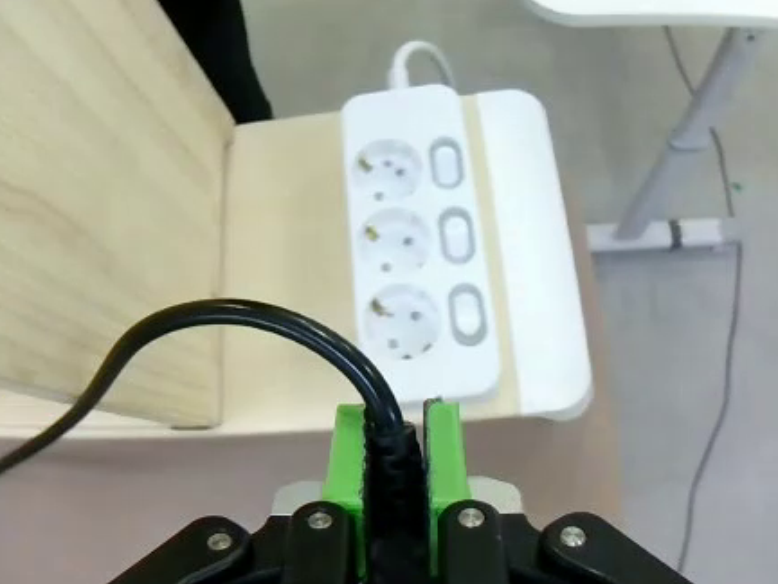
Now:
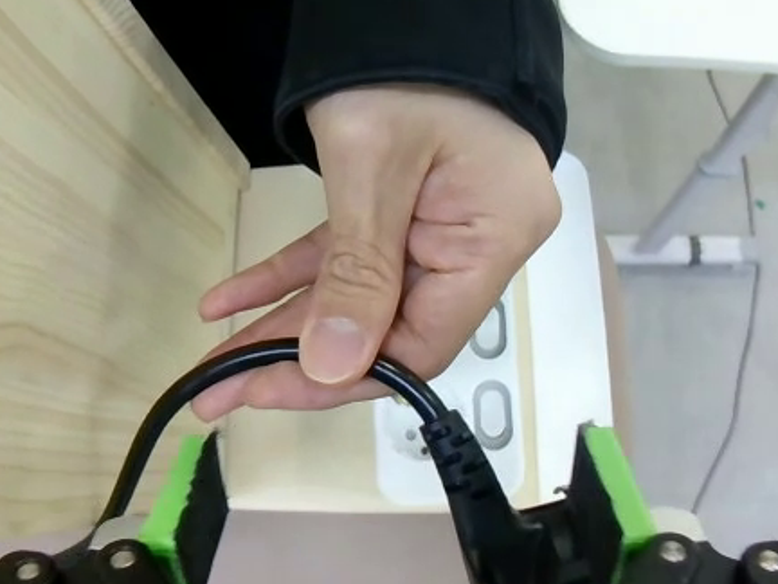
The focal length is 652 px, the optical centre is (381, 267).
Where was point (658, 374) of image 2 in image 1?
[647, 355]
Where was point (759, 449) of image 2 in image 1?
[753, 425]
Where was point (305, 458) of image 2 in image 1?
[293, 379]
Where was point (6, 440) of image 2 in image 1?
[14, 290]
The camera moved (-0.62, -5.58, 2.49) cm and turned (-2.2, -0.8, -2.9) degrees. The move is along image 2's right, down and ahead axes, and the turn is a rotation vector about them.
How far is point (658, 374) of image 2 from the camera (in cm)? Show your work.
In image 1: (647, 355)
Lens distortion: too large to triangulate
Depth ≈ 123.1 cm
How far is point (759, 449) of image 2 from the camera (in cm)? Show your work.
In image 1: (753, 425)
Lens distortion: too large to triangulate
Depth ≈ 115.7 cm
